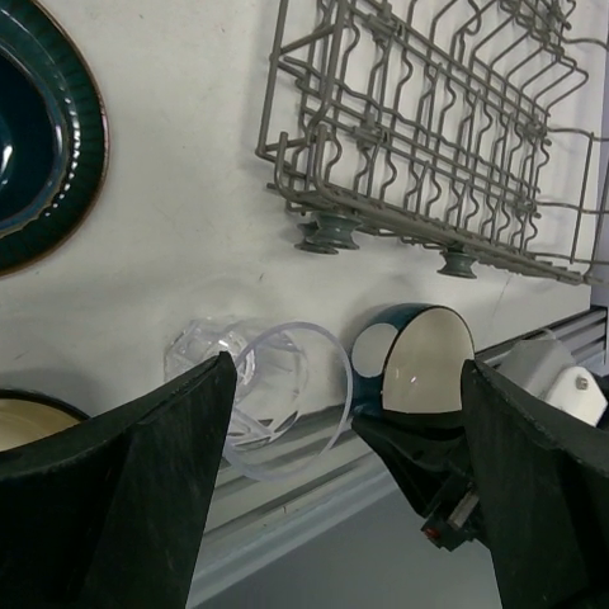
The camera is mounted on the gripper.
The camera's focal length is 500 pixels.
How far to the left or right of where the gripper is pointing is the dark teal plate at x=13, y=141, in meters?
0.158 m to the left
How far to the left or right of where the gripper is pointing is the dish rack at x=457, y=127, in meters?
0.085 m to the right
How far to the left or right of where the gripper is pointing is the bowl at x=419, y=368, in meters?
0.049 m to the right
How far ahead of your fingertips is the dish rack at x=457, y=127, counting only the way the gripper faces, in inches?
approximately 13.3 in
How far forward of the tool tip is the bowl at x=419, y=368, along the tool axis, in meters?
approximately 0.147 m
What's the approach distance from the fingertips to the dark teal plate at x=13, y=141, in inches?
approximately 4.7 in
